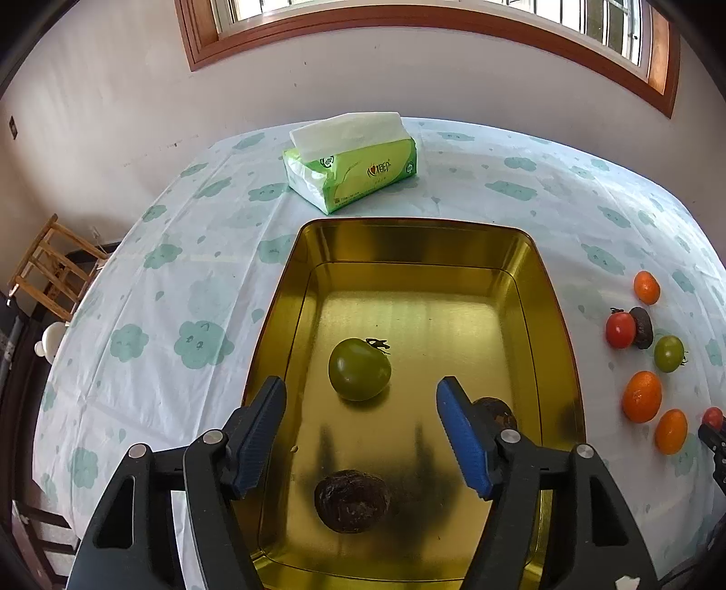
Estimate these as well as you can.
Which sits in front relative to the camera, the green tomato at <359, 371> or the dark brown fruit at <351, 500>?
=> The dark brown fruit.
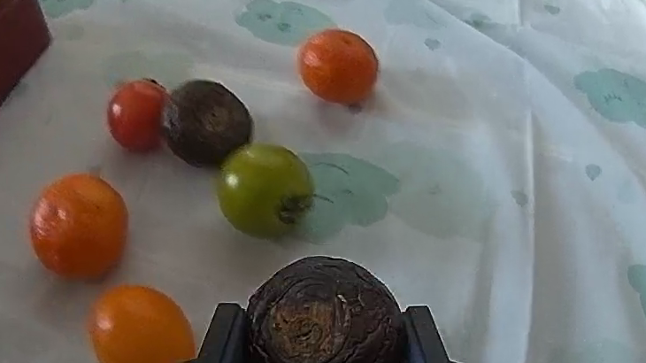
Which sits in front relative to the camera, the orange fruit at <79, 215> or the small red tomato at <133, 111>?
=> The orange fruit.
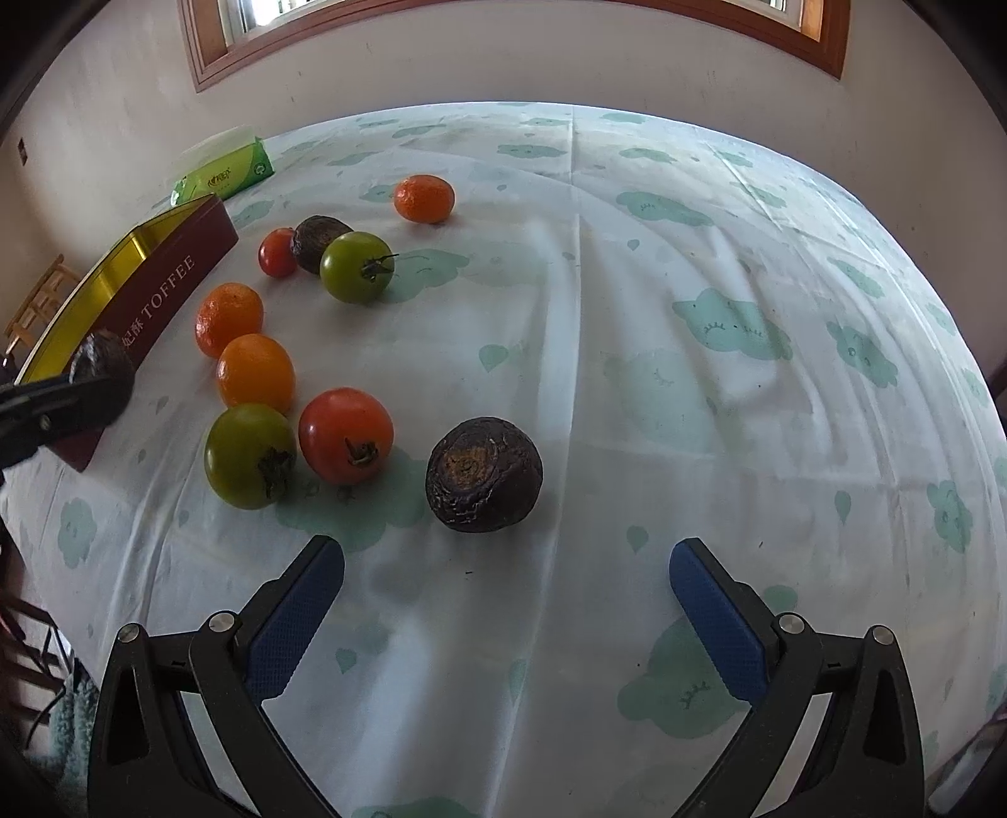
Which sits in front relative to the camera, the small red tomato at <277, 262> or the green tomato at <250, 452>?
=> The green tomato.
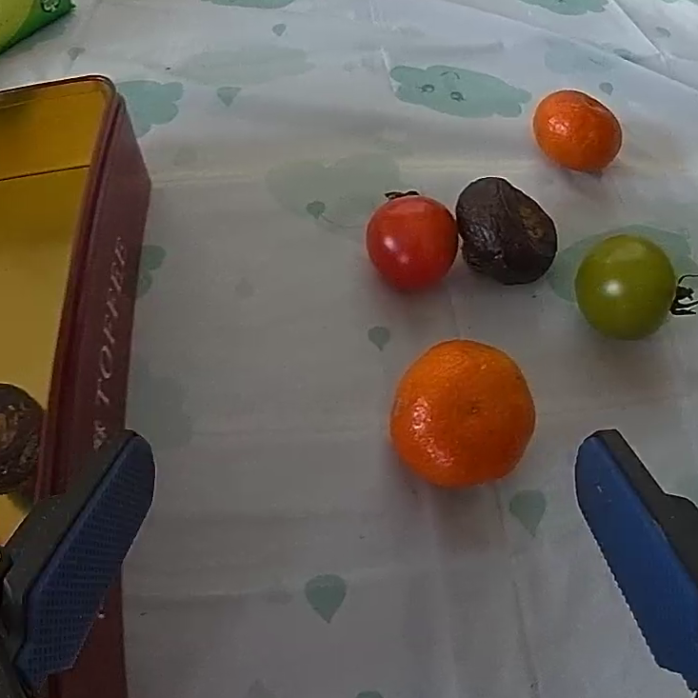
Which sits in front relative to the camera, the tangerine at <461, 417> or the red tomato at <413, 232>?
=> The tangerine.
